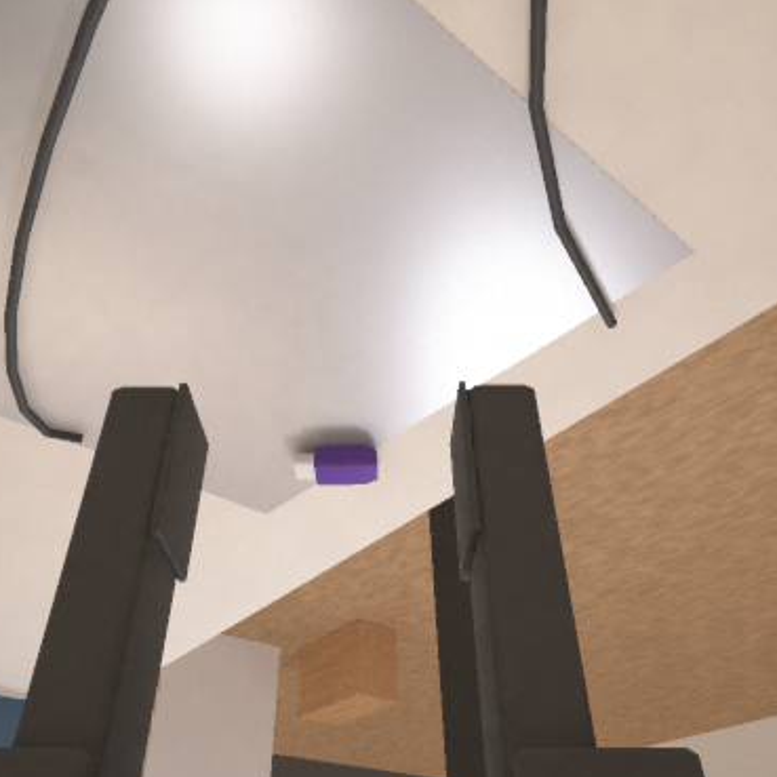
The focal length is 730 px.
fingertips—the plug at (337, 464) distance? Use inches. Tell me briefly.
Straight-line range from the fingertips to the plug at (337, 464): 8 inches.
